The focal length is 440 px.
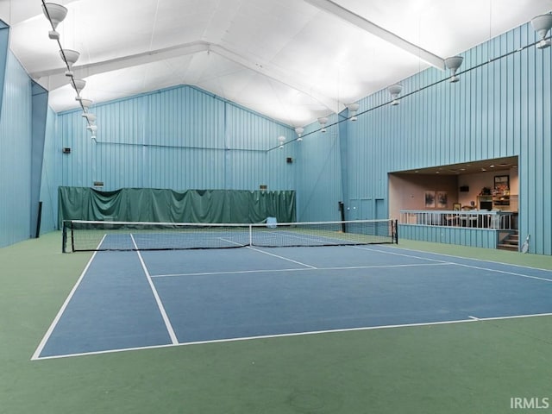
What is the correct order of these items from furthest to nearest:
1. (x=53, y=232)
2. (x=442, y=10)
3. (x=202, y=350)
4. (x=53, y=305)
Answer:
1. (x=53, y=232)
2. (x=442, y=10)
3. (x=53, y=305)
4. (x=202, y=350)

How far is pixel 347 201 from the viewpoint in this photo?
81.6ft

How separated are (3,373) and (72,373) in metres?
0.56

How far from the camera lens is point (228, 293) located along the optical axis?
6961mm

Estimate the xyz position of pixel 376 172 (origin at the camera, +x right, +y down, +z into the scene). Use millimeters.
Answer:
(5078, -1765, 22234)

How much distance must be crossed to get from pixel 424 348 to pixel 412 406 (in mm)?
1328

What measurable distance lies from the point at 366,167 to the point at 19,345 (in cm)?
2046

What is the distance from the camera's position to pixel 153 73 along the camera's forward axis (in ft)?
79.6

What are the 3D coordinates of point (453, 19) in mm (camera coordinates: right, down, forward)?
(5917, -6262, 14688)

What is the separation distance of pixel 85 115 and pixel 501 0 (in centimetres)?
1667

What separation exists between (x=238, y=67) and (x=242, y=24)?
5060 mm

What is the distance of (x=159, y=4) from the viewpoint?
49.5 ft

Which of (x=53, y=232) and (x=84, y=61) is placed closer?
(x=84, y=61)

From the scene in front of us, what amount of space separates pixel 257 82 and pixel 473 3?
1338 cm

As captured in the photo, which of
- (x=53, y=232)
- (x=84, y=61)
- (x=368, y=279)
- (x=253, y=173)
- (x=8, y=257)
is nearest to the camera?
(x=368, y=279)

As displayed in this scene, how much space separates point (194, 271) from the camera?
9.49m

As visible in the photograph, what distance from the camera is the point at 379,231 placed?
22.4m

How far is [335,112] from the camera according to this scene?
2444 centimetres

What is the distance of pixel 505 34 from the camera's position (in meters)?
14.8

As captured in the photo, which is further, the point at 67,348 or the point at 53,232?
the point at 53,232

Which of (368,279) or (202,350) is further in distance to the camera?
(368,279)

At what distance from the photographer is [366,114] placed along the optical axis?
23.0 meters

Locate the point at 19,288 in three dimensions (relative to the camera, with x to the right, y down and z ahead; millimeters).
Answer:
(-4308, 1368, 7387)
